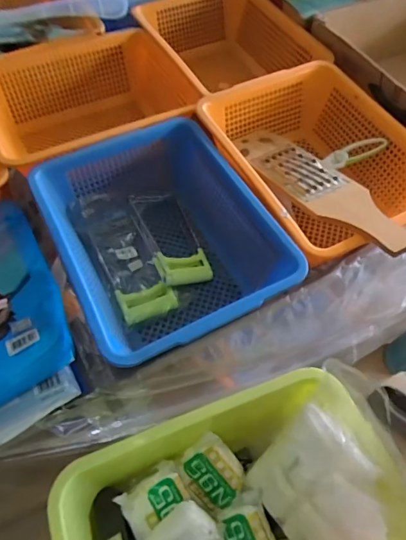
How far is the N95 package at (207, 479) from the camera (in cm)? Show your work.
Edges: (188, 448), (233, 500)
True size ≈ 12.4 cm
Size in pixels = √((233 - 188)² + (500 - 448)²) = 69 px
Focal length ≈ 430 px
Distance from the camera = focal length × true size / size in pixels = 430 × 12.4 / 69 = 77.3 cm
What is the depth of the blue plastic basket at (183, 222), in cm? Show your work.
Edges: (87, 326), (290, 237)
True size ≈ 33.7 cm
Size in pixels = √((290 - 87)² + (326 - 237)²) = 222 px
Distance from the camera = focal length × true size / size in pixels = 430 × 33.7 / 222 = 65.3 cm
